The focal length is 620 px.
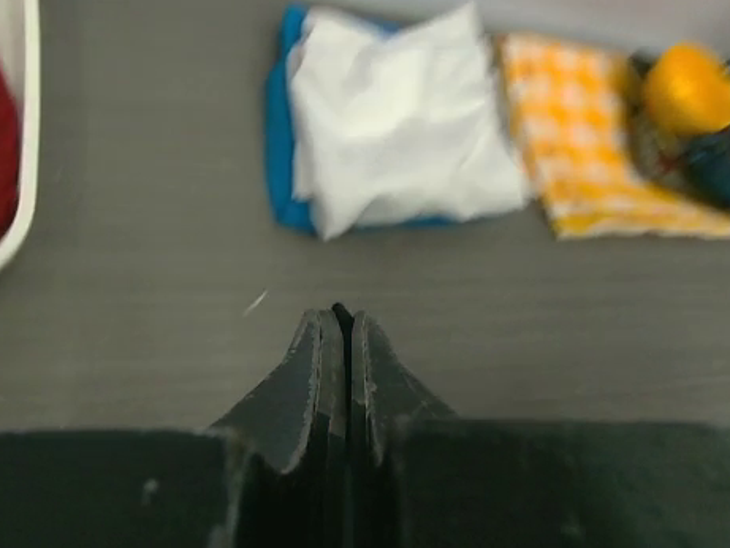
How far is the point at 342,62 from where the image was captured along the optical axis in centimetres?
53.0

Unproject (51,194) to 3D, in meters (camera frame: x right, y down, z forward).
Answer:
(-0.229, -0.059, 0.448)

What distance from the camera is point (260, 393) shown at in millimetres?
93

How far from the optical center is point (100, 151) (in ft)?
1.555

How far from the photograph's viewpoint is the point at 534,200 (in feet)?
2.072

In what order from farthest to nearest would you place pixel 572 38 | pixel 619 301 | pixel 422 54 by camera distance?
pixel 572 38 > pixel 619 301 > pixel 422 54

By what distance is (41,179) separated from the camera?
1.471 feet

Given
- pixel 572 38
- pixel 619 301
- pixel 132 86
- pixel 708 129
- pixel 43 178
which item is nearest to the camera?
pixel 43 178

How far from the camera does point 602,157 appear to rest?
67.9 centimetres

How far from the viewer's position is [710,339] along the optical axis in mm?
657

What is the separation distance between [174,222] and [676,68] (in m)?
0.579

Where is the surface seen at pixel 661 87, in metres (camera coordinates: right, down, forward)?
(0.333, -0.210, 0.692)

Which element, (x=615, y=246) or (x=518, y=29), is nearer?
(x=615, y=246)

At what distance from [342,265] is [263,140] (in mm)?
129

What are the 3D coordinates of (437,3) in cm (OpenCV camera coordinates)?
(8.0, -29.8, 67.5)

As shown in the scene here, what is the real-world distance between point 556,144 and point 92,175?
45.6 centimetres

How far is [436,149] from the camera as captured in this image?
0.530 meters

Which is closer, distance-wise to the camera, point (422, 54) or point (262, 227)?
point (262, 227)

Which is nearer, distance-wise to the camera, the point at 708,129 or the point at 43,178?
the point at 43,178

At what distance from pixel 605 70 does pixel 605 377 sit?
374mm

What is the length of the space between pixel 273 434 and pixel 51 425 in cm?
38.1

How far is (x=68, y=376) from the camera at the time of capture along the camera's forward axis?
412mm

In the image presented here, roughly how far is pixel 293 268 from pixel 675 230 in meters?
0.438
